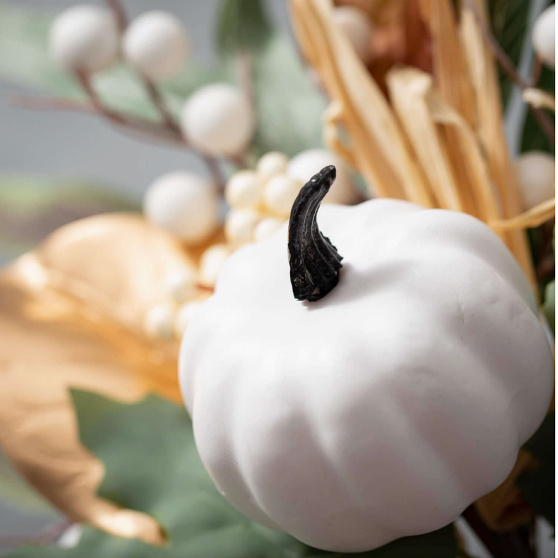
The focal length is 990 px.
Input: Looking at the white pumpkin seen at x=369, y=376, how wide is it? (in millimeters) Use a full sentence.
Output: The white pumpkin seen at x=369, y=376 is roughly 67 millimeters across.
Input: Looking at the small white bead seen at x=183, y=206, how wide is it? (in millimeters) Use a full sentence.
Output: The small white bead seen at x=183, y=206 is roughly 17 millimeters across.
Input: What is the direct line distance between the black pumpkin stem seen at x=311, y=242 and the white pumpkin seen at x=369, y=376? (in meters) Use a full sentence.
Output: Going straight from the black pumpkin stem seen at x=311, y=242 to the white pumpkin seen at x=369, y=376 covers 0.027 meters.
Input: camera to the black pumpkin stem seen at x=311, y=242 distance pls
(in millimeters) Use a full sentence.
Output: In this image, the depth of the black pumpkin stem seen at x=311, y=242 is roughly 184 millimeters.
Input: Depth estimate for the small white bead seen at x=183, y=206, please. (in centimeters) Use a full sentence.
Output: Looking through the camera, the small white bead seen at x=183, y=206 is about 26.8 centimeters away.
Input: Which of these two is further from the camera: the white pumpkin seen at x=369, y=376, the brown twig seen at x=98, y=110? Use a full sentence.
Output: Comparing the brown twig seen at x=98, y=110 and the white pumpkin seen at x=369, y=376, the more distant object is the brown twig.
